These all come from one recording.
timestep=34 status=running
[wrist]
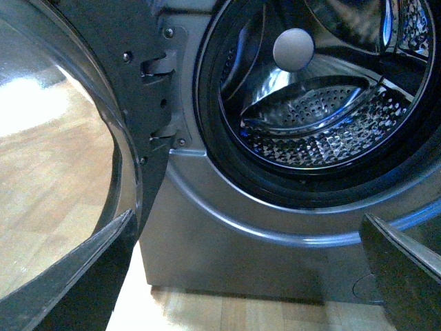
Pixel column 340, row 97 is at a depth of 790 millimeters.
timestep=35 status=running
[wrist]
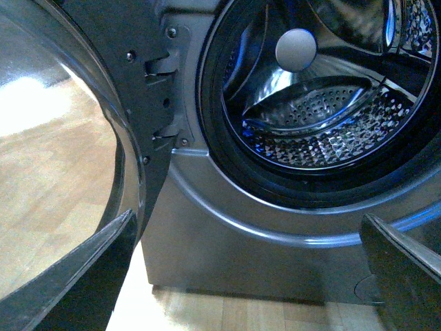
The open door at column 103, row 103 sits 190 millimeters from the camera.
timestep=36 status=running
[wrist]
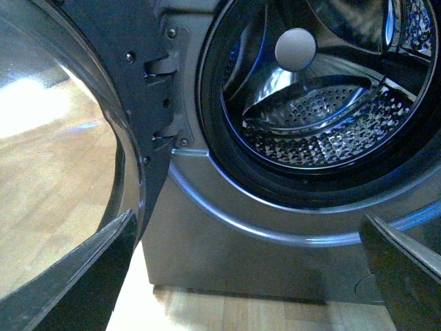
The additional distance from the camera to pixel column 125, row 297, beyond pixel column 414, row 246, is 524 millimeters.
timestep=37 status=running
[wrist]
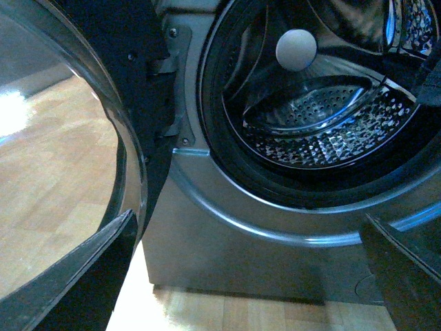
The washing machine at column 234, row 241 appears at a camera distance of 507 millimeters.
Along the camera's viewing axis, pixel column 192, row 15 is 312 millimeters out.
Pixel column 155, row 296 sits 606 millimeters from the camera.
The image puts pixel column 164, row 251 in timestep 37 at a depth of 540 millimeters.
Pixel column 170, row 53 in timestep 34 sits 330 millimeters from the camera.
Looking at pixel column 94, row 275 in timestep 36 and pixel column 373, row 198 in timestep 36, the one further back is pixel column 373, row 198 in timestep 36.
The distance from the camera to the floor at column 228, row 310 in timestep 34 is 586 millimeters.
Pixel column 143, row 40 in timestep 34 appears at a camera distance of 273 millimeters.
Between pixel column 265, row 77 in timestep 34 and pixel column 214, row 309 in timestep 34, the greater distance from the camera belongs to pixel column 265, row 77 in timestep 34.
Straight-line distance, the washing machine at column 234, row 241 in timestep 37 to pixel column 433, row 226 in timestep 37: 328 millimeters.
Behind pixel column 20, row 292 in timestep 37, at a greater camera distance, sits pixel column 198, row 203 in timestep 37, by 397 millimeters.
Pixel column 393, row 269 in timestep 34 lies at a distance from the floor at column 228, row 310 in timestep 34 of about 575 millimeters.
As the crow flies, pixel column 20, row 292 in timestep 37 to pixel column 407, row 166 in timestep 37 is 496 millimeters.
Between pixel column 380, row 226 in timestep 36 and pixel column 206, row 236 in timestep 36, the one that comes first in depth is pixel column 380, row 226 in timestep 36.
